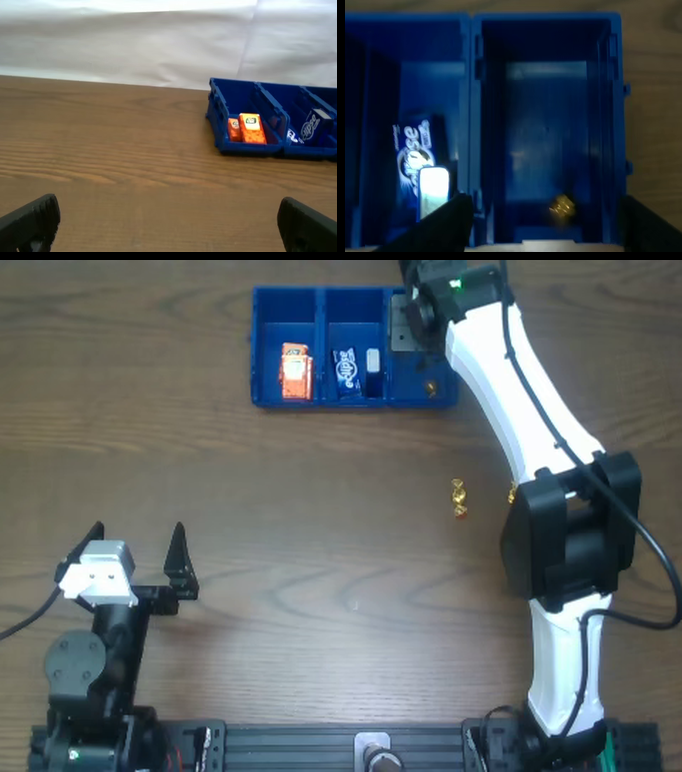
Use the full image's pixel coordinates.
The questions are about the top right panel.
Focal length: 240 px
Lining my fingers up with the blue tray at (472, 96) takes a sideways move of five centimetres left.
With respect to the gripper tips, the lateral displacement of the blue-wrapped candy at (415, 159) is eleven centimetres left.
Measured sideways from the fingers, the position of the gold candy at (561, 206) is one centimetre right.
